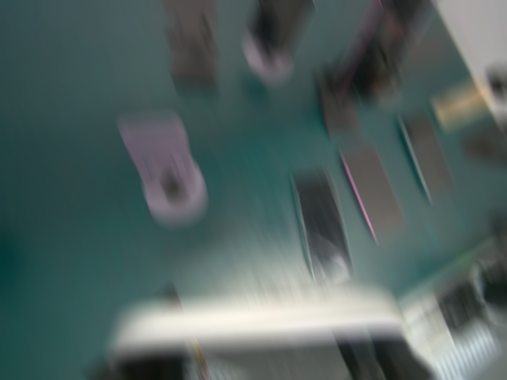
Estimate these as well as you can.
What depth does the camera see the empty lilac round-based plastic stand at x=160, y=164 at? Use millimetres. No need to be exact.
It's about 246 millimeters away.
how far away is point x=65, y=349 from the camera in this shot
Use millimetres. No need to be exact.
Maybe 263 millimeters.
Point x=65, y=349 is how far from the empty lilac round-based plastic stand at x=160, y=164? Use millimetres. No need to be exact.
Best guess: 236 millimeters.
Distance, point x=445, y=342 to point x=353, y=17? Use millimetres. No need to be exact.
Just about 599 millimeters.
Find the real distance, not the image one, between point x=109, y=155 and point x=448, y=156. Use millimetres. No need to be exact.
Straight line: 615 millimeters.
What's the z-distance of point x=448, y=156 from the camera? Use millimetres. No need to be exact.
Approximately 425 millimeters.
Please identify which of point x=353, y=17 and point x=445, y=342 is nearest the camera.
Closer: point x=445, y=342
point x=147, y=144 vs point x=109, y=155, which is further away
Point x=109, y=155, I'd say.
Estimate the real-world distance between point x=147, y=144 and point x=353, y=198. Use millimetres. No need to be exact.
Roughly 327 millimeters in a straight line.
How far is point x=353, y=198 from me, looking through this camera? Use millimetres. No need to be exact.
370 millimeters, roughly.
